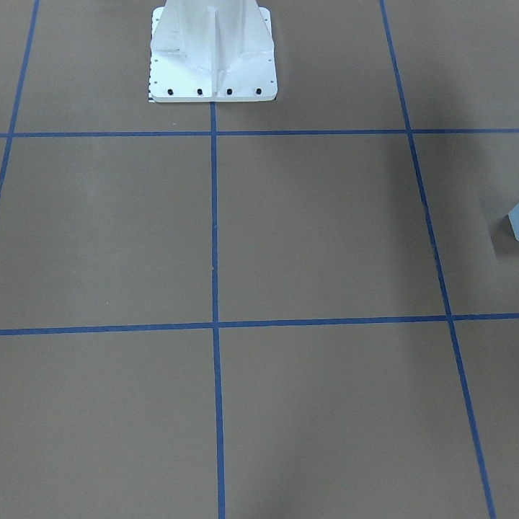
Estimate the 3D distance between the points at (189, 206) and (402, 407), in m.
0.507
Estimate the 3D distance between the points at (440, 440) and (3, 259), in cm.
77.8
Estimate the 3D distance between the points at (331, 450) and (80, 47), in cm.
95.1
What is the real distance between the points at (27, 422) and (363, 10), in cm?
110.7
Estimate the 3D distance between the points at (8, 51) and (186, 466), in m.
0.923
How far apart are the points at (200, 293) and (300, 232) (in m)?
0.217
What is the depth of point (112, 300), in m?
0.844
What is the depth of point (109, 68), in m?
1.059
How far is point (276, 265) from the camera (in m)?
0.884
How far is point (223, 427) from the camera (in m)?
0.766
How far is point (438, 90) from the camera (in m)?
1.072
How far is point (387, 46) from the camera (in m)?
1.122
